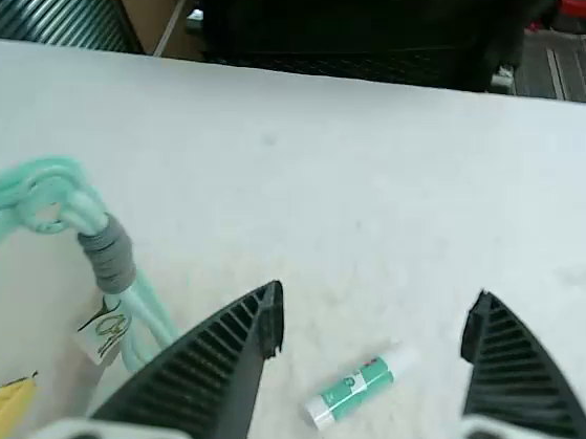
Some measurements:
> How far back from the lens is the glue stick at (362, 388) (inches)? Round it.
It's about 12 in away.
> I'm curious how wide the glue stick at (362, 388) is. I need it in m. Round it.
It's about 0.02 m across.
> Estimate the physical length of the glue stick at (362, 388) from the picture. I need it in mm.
Roughly 81 mm.
